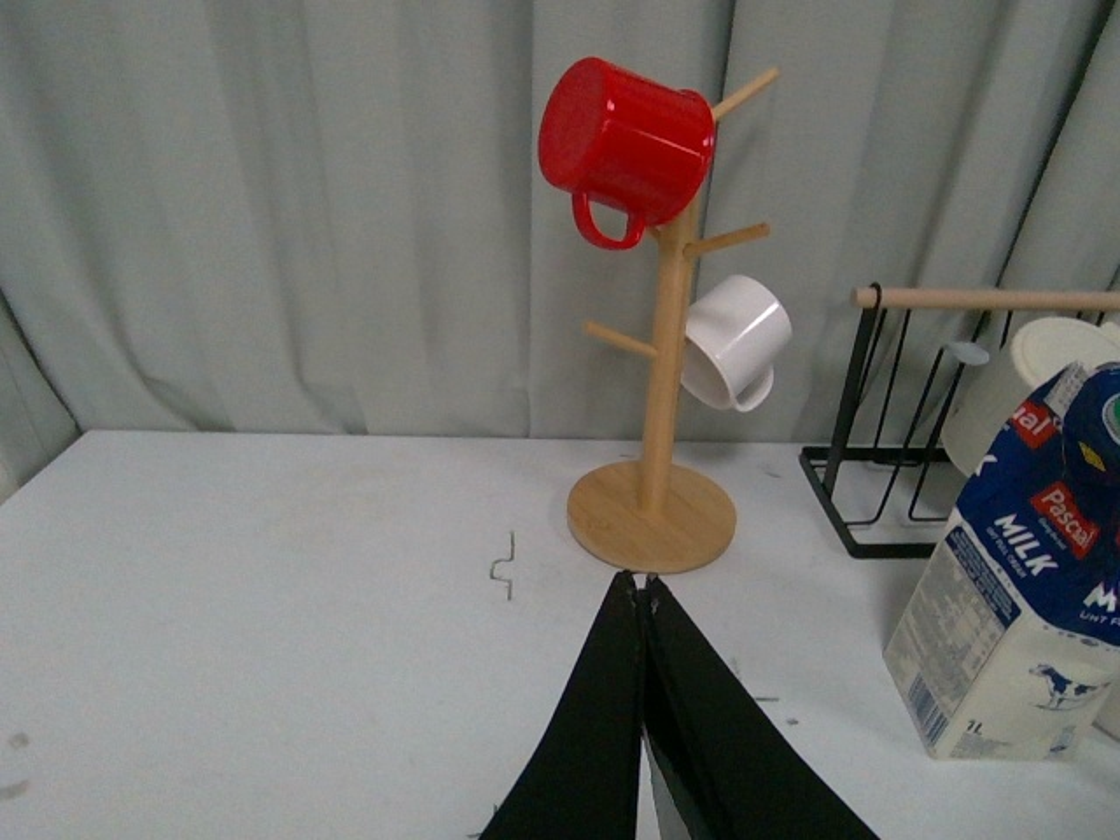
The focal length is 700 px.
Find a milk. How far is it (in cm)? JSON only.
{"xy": [1024, 576], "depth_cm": 31.1}
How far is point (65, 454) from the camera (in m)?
0.596
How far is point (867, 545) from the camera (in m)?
0.498
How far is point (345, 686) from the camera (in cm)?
39.7
